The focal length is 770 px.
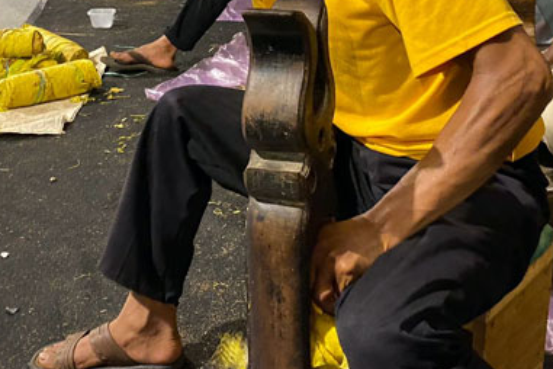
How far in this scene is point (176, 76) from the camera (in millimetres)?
3855

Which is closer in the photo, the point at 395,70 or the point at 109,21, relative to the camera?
the point at 395,70

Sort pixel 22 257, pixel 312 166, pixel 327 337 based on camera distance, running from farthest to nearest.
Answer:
pixel 22 257
pixel 327 337
pixel 312 166

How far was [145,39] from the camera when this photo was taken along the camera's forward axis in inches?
176

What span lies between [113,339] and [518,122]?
3.71ft

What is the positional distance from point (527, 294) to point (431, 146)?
445 millimetres

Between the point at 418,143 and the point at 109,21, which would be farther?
the point at 109,21

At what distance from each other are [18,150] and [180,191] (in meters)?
1.77

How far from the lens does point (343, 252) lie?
3.70 feet

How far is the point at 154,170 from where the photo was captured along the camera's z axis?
159 cm

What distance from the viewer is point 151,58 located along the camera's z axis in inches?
151

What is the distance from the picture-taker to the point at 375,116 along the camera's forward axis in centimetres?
135

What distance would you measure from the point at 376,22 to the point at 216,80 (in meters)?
2.55

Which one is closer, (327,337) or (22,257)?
(327,337)

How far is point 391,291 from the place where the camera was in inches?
43.5

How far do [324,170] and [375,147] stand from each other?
10.8 inches

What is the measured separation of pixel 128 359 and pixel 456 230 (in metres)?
0.99

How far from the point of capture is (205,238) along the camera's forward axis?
8.09ft

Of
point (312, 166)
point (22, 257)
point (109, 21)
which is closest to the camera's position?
point (312, 166)

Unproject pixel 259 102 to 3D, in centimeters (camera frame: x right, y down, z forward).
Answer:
(-2, -11, 101)

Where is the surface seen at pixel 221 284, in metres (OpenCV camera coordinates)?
(-0.15, 0.28, 2.23)

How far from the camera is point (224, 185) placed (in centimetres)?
160

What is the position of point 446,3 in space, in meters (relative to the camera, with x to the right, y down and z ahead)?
(0.25, -0.26, 1.10)
